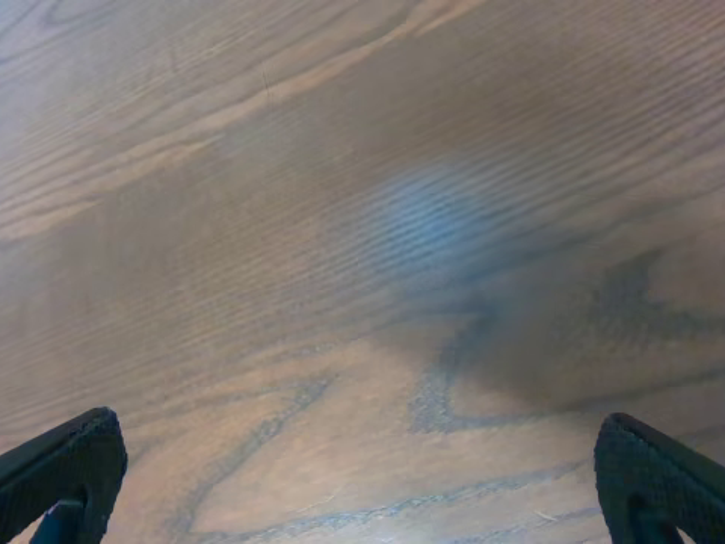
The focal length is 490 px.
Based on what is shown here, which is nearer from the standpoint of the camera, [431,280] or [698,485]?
[698,485]

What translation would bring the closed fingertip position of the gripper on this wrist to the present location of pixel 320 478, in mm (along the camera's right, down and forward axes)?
(-17, 61, 130)

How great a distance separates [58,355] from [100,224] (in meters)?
0.091

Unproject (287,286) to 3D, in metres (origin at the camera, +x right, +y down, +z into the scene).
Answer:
(-0.041, 0.008, 0.267)

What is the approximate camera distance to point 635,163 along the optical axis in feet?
0.754

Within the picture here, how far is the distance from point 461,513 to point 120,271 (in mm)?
245

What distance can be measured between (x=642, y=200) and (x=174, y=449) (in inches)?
10.23

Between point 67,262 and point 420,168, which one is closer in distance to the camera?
point 420,168

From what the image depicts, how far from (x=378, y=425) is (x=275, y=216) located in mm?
132

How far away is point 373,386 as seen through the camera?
0.233 m

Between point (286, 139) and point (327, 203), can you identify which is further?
point (286, 139)

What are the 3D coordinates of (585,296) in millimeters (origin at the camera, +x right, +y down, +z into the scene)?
(98, 11, 217)

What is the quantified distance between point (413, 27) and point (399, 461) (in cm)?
25.1

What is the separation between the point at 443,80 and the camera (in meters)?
0.282

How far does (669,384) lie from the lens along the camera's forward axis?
19.6cm

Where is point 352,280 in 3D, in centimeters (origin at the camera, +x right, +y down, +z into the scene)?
(-0.5, 0.4, 25.6)

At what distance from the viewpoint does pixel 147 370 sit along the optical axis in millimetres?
277

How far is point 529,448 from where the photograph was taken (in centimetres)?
20.3

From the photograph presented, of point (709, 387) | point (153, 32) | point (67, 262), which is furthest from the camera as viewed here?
point (153, 32)

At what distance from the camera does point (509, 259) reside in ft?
0.765

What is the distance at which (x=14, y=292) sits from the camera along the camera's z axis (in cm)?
33.6

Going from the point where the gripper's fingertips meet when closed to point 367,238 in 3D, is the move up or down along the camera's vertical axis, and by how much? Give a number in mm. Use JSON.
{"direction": "up", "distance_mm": 53}

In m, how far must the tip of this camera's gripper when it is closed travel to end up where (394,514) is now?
0.136

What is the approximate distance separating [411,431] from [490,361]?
1.85 inches

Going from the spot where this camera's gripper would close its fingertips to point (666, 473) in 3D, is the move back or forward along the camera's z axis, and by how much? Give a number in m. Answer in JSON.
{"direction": "back", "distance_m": 0.022}

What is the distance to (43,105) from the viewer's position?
0.405 m

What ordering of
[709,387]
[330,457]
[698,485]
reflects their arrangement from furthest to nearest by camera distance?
1. [330,457]
2. [709,387]
3. [698,485]
